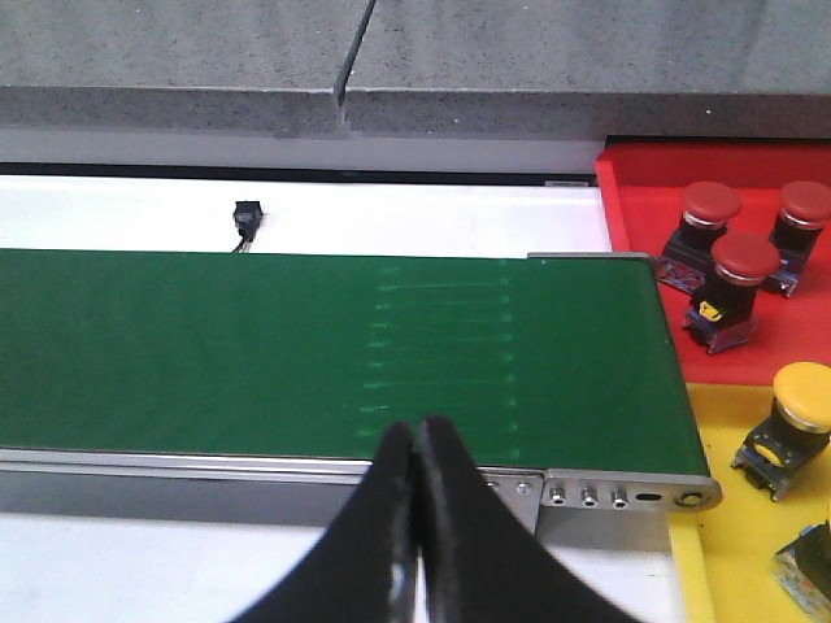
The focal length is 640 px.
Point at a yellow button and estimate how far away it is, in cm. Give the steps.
Position in the image: (803, 392)
Opposite edges: (801, 362), (801, 428)
Span in pixels = 428 - 362 = 66 px
Real span ≈ 3.5 cm
Distance from the camera = focal length · real span / span in pixels = 640 · 3.5 / 66 = 33.9 cm
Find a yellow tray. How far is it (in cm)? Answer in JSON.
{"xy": [729, 521], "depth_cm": 35.1}
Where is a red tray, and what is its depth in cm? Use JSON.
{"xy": [648, 195], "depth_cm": 55.2}
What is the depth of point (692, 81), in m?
0.502
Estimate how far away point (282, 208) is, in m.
0.565
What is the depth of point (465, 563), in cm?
7.0
